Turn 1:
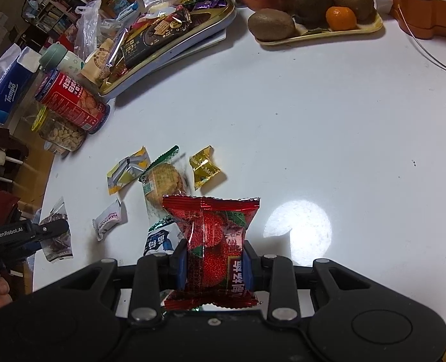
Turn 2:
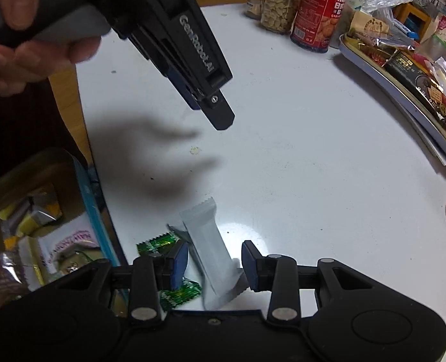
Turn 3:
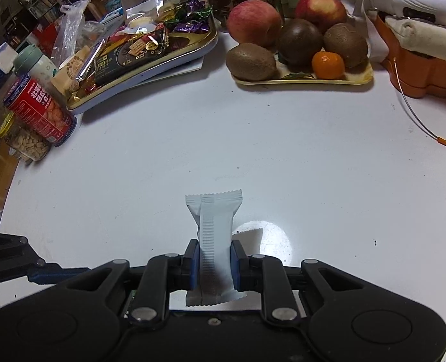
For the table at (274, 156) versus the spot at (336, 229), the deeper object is the table at (274, 156).
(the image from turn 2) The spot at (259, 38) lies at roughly 37.1 cm from the camera.
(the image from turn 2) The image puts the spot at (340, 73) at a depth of 34.2 cm.
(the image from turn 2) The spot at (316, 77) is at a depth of 32.6 cm.
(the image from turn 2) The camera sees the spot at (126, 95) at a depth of 27.7 cm.
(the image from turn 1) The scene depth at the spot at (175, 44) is 33.7 cm.
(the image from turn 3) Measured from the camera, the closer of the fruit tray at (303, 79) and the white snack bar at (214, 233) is the white snack bar.
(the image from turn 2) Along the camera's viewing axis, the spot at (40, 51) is 7.0 cm out.
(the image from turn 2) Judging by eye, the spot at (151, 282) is 7.2 cm from the camera.
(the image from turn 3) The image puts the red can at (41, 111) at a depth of 33.6 cm.
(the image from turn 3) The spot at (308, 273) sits 8.1 cm from the camera.
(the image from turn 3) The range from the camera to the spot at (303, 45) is 25.2 cm.
